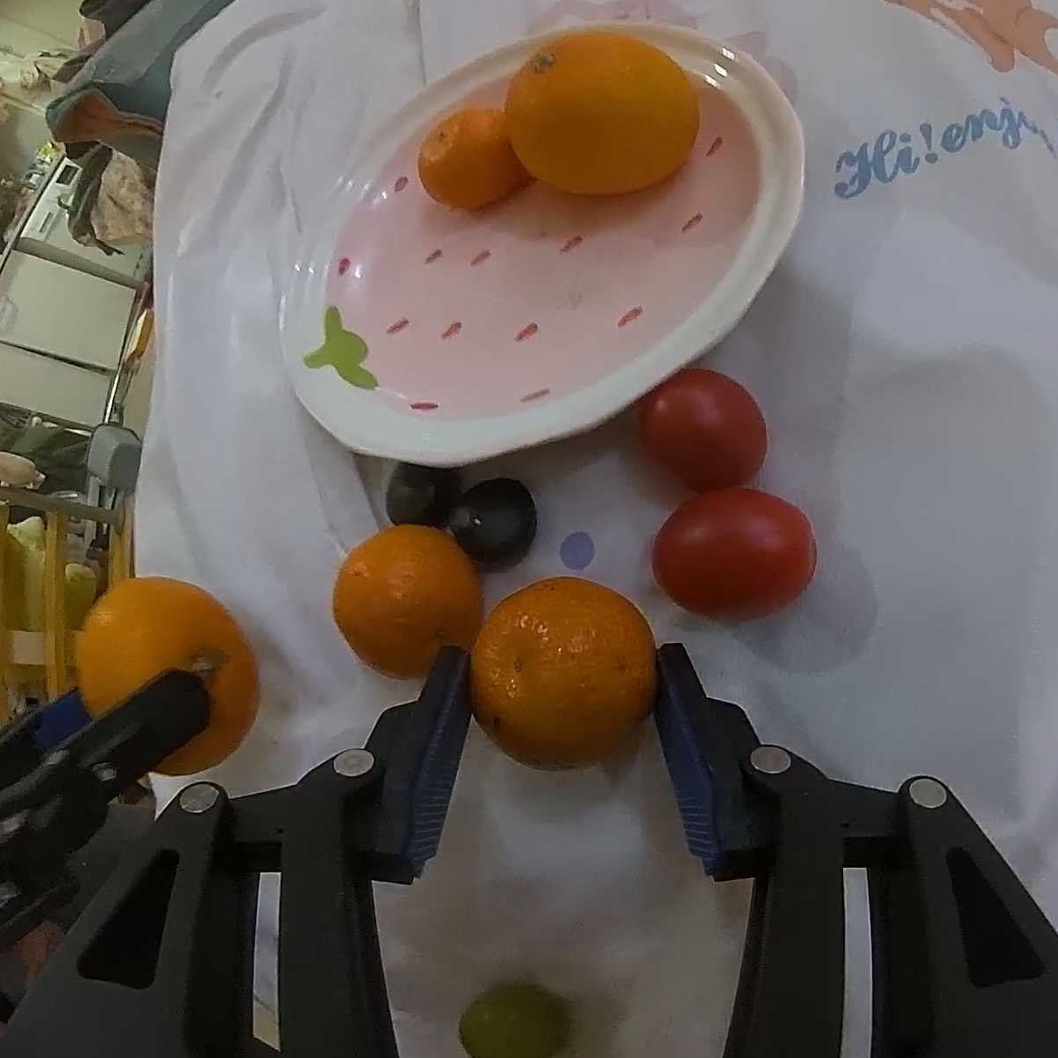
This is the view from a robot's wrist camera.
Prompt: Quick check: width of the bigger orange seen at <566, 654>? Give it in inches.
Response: 1.5 inches

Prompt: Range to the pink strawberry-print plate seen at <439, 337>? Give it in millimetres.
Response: 183 millimetres

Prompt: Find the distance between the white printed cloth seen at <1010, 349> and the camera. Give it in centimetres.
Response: 9.0 centimetres

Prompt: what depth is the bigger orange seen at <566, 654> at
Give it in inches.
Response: 4.0 inches

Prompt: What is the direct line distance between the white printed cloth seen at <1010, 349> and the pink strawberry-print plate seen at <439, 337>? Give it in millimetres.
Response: 178 millimetres

